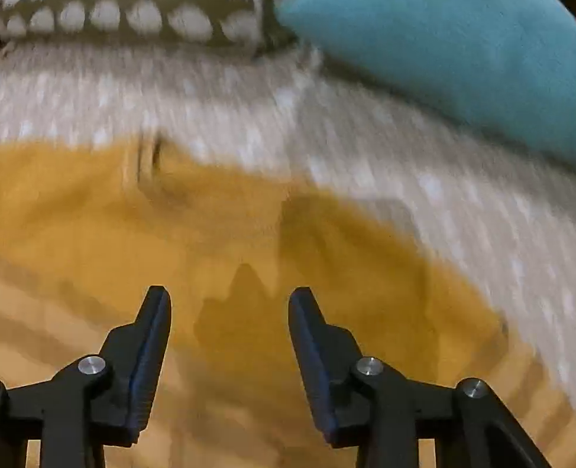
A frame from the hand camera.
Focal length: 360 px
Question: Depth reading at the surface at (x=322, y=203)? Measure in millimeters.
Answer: Approximately 249mm.

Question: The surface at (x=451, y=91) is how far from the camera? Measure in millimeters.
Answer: Approximately 276mm.

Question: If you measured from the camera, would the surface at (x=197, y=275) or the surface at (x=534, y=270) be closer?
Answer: The surface at (x=197, y=275).

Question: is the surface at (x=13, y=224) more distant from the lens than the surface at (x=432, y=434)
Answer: Yes.

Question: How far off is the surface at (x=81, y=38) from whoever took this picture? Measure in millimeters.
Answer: Approximately 331mm.

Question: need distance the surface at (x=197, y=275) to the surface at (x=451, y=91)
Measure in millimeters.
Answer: Approximately 255mm.

